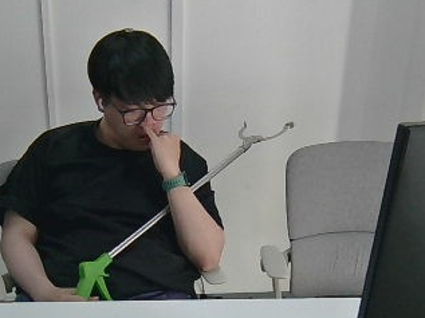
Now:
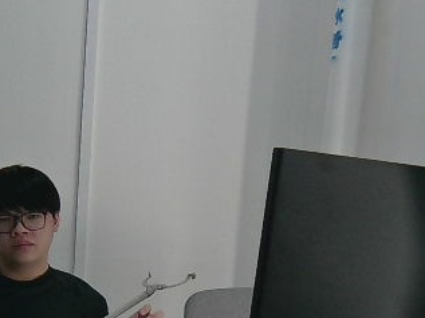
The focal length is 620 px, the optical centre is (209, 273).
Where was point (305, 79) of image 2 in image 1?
out of view
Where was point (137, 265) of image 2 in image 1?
[235, 112]
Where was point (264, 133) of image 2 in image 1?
out of view
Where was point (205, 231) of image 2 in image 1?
[308, 72]
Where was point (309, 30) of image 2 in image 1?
out of view
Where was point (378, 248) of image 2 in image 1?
out of view
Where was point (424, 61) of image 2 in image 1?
out of view
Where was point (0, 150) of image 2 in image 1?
out of view
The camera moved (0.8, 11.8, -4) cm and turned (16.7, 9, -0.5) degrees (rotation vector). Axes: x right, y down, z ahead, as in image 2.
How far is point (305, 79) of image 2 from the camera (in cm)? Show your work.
In image 1: out of view, so can't triangulate
Depth by eye ≈ 233.3 cm
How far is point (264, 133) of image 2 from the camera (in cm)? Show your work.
In image 1: out of view, so can't triangulate
Depth by eye ≈ 233.5 cm
